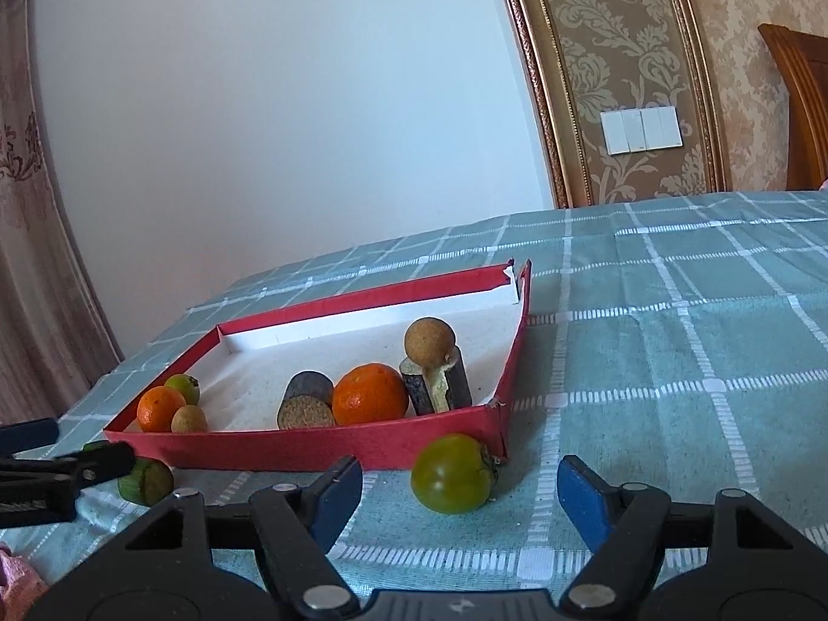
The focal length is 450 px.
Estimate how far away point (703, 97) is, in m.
0.743
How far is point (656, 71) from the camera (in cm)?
72.4
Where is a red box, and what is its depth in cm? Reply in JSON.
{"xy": [245, 364], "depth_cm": 39.4}
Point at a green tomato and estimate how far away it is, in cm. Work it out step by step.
Position in the image: (452, 475)
Edges: (435, 511), (472, 438)
Size in pixels = sqrt((472 - 435)^2 + (511 - 438)^2) = 82 px
True size: about 3.4 cm
Distance from the camera = focal length * true size / size in pixels = 450 * 3.4 / 82 = 18.7 cm
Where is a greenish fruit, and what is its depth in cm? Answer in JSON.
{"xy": [187, 385], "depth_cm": 32.6}
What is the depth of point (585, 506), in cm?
10.5
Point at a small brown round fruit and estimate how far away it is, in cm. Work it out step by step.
Position in the image: (429, 339)
Edges: (416, 363), (441, 320)
Size in pixels = sqrt((441 - 416)^2 + (363 - 320)^2) = 50 px
True size: about 2.5 cm
Distance from the camera = focal length * true size / size in pixels = 450 * 2.5 / 50 = 22.5 cm
